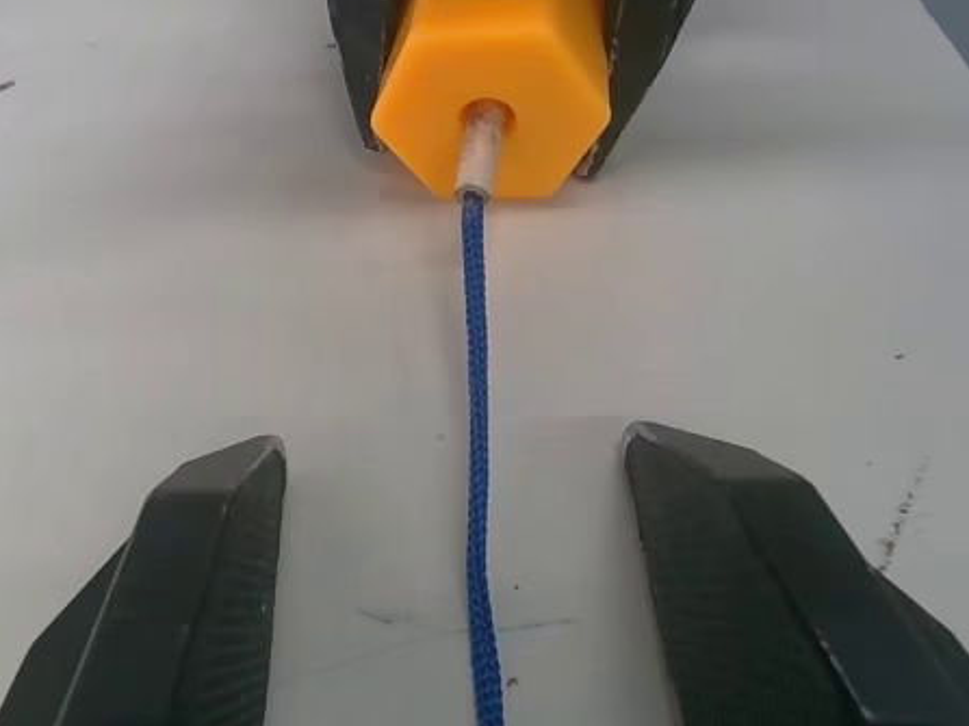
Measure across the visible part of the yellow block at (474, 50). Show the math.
True size ~ 2.8 cm
Opposite edges: (393, 50), (603, 50)
Size in the image = 603 - 393 = 210 px
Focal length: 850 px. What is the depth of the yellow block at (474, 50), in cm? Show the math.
Depth = focal length * true size / size in the image = 850 * 2.8 / 210 = 11.3 cm
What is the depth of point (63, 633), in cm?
6.6
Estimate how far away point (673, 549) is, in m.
0.080
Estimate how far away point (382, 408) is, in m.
0.107
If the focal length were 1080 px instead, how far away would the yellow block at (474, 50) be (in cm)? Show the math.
Depth = focal length * true size / size in the image = 1080 * 2.8 / 210 = 14.4 cm
